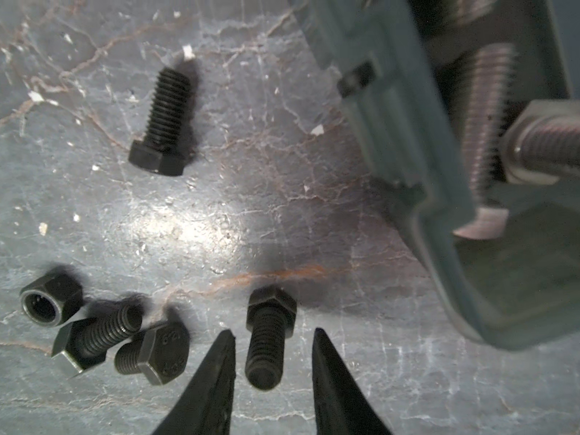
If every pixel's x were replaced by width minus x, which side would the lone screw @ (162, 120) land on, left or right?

right

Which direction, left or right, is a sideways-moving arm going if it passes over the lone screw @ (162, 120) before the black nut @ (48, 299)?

left

